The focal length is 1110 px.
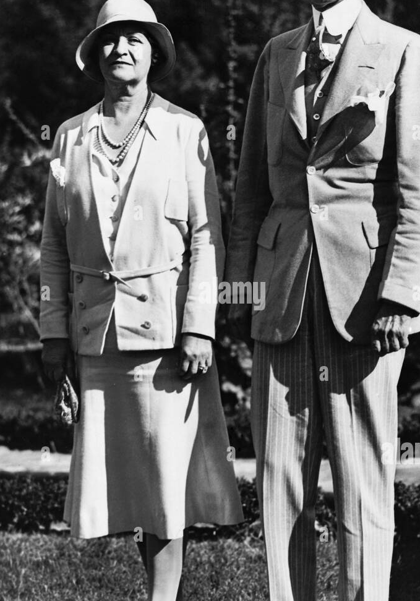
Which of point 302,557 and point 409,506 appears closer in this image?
point 302,557

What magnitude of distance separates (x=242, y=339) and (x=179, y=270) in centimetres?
35

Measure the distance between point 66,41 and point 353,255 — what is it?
5205 millimetres

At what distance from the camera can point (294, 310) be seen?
331cm

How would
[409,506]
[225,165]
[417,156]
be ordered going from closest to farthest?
[417,156] → [409,506] → [225,165]

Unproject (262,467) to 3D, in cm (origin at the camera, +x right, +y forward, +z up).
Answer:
(16, 340, -51)

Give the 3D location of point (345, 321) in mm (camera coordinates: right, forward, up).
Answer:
(399, 3260, -61)

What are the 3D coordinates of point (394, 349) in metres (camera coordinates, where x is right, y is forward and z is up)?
(0.54, 3.21, -0.14)

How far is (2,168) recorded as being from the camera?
774cm

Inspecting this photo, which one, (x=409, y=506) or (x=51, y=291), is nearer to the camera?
(x=51, y=291)

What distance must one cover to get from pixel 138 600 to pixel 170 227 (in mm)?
1658

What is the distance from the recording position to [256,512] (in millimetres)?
5430

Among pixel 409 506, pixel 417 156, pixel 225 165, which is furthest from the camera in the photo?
pixel 225 165

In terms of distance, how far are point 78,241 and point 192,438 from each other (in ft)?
2.37

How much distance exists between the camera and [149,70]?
3600 mm

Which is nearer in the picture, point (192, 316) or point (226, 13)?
point (192, 316)

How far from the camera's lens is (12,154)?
7856 millimetres

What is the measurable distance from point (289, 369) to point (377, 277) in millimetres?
386

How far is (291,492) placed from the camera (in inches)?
134

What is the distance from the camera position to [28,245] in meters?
7.50

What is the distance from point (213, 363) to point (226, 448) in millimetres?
283

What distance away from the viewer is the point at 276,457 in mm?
3378

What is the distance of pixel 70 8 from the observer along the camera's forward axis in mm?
8208
